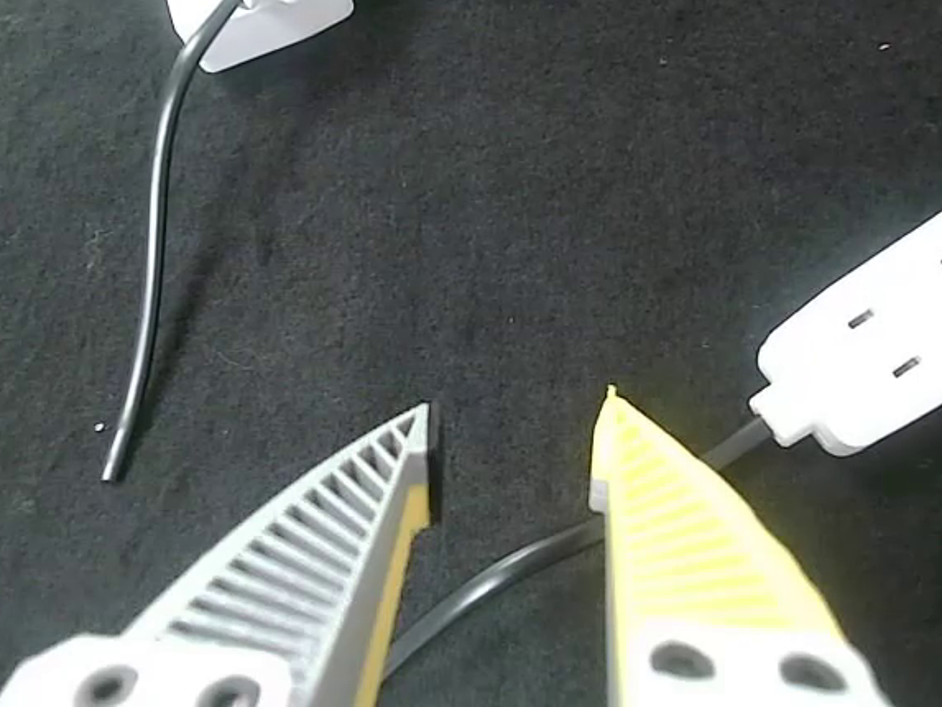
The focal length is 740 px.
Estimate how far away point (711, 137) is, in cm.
16.5
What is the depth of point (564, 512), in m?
0.15
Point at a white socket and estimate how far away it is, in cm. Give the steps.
Position in the image: (900, 346)
Opposite edges: (845, 275), (935, 408)
Span in pixels = √((935 - 845)² + (408 - 275)²) = 161 px
Actual span ≈ 2.8 cm
Depth = focal length × actual span / span in pixels = 740 × 2.8 / 161 = 12.9 cm
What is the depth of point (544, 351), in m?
0.16
